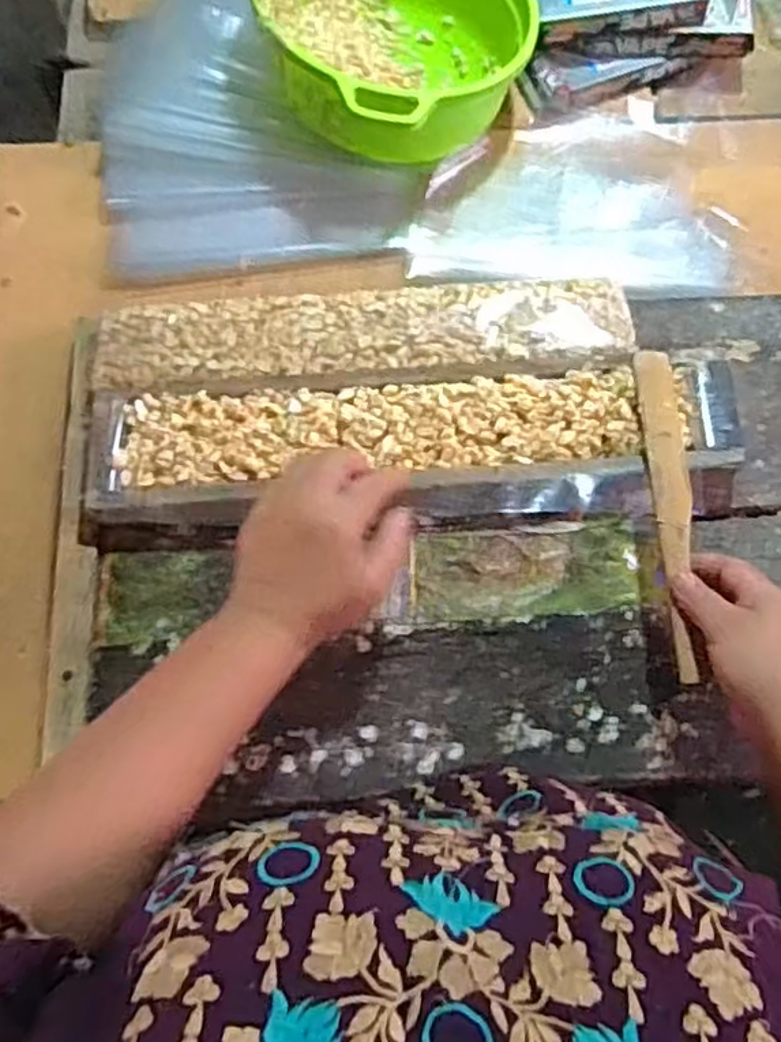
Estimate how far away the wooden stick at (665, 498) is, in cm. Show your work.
Endpoints: (650, 351), (699, 682)
Physical size: about 21.1 cm
Apparent size = sqrt((699 - 650)^2 + (682 - 351)^2) = 335 px
Focal length: about 830 px
Distance from the camera = focal length * physical size / apparent size = 830 * 21.1 / 335 = 52.3 cm
